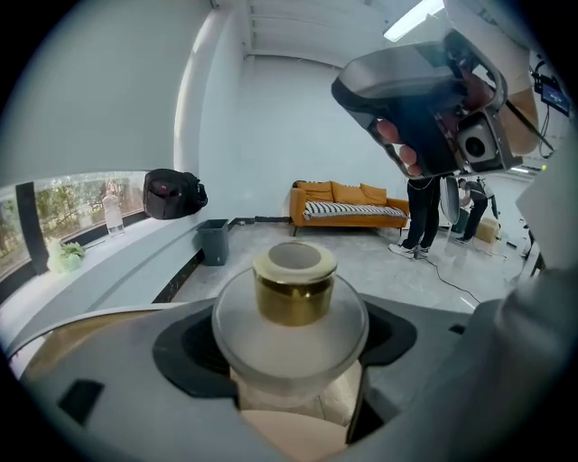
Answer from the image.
Operator: Is it the grey bin at [214, 242] or pixel [272, 105] that's farther from the camera?
Robot: pixel [272, 105]
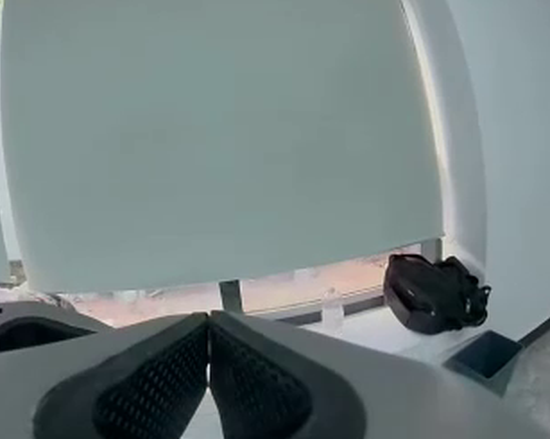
Operator: Is it pixel [323, 309] or the black bag at [436, 291] that's farther from the camera?
Robot: pixel [323, 309]
